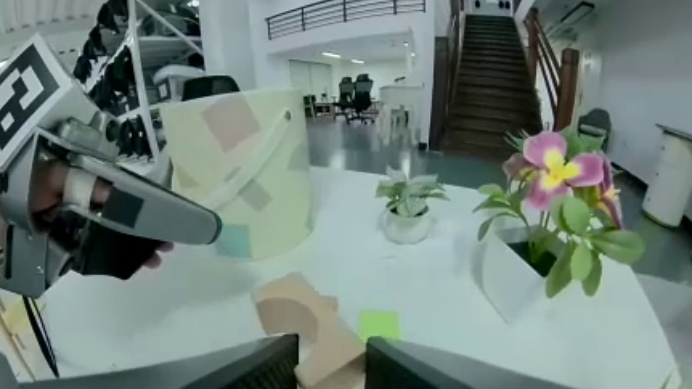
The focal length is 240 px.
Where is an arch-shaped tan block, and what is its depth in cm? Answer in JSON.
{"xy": [283, 299], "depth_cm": 12.5}
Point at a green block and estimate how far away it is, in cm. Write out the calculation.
Location: (379, 325)
Endpoints: (358, 325), (400, 325)
Apparent size = 400 − 358 = 42 px
Actual size ≈ 3.0 cm
Distance = focal length × actual size ÷ apparent size = 240 × 3.0 ÷ 42 = 17.1 cm
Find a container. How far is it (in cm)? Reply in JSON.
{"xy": [244, 193], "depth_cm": 23.9}
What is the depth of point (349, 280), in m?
0.247
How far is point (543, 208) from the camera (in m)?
0.127
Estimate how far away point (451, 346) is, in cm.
17.1
